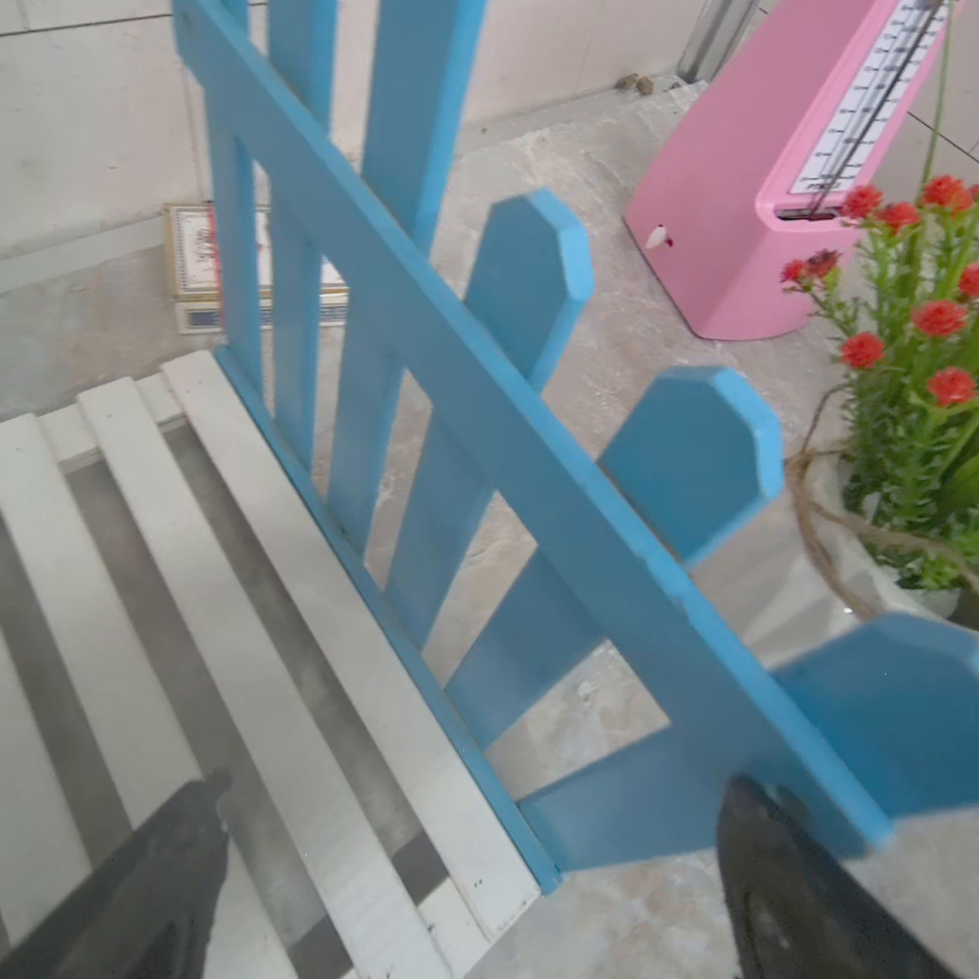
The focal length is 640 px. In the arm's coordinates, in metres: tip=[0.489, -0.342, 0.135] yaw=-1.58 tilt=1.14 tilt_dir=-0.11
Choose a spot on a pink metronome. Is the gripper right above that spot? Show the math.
Pink metronome: pixel (788, 128)
Where the gripper would land: (396, 867)
Offset right in the image ≈ 0.147 m
Offset up in the image ≈ 0.260 m
Image right, in the arm's axes = (cos(yaw), sin(yaw)) = (cos(-1.58), sin(-1.58)) = (-0.009, -1.000)
Image up, in the arm's axes = (-sin(yaw), cos(yaw)) = (1.000, -0.009)
Move = offset right × image right + offset up × image up = 0.147 × (-0.009, -1.000) + 0.260 × (1.000, -0.009) = (0.259, -0.149) m
Goal = tip + move = (0.489, -0.342) + (0.259, -0.149) = (0.748, -0.491) m
Length of the move = √(0.259² + (-0.149)²) = 0.299 m
Lined up (within 0.02 m)? 0.299 ≥ 0.02, so no
